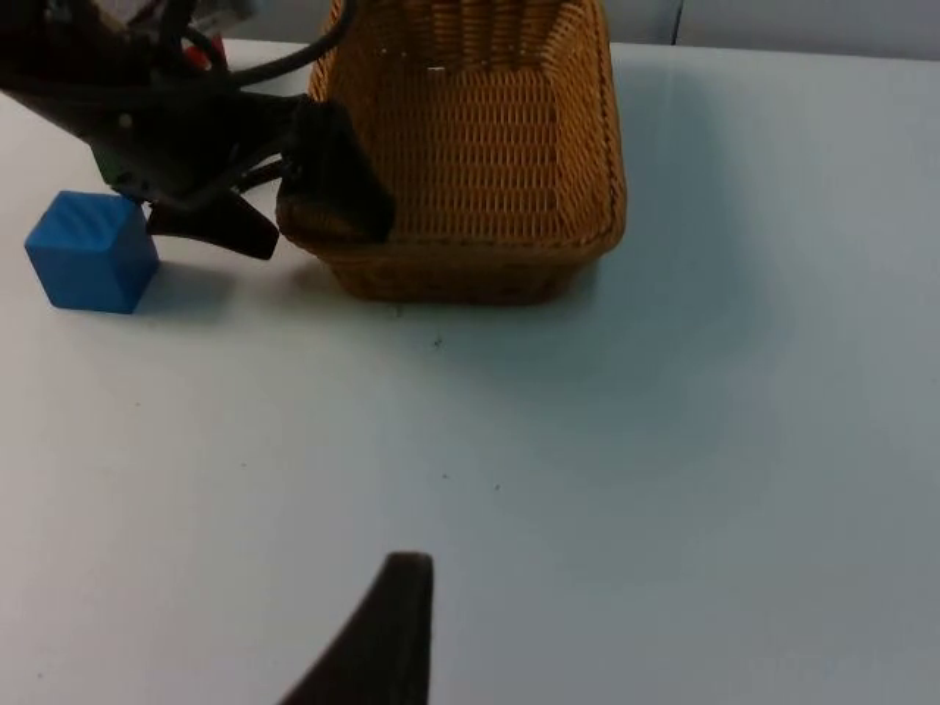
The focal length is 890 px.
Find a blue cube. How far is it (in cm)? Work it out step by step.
Pixel: (90, 248)
Endpoints: (87, 309), (96, 194)
Size in pixels = sqrt((96 - 87)^2 + (309 - 194)^2) = 115 px
True size ≈ 6.7 cm
Distance from the camera = focal length * true size / size in pixels = 890 * 6.7 / 115 = 51.9 cm
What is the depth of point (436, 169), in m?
0.620
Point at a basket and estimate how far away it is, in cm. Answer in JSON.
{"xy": [481, 103], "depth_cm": 67.2}
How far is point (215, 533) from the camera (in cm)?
44.0
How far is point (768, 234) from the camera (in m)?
0.585
